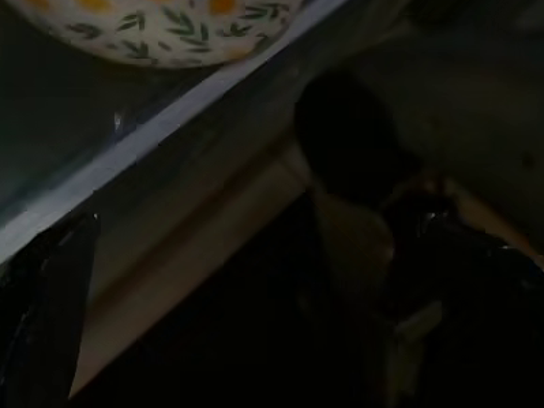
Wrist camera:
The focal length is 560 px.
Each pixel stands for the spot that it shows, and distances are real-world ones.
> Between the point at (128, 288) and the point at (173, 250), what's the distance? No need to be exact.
About 2 inches.
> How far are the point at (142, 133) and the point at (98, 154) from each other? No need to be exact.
roughly 1 inch
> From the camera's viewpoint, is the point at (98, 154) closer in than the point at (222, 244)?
yes
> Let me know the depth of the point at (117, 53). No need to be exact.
Approximately 10 inches.
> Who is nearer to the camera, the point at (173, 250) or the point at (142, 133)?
Pretty sure it's the point at (142, 133).
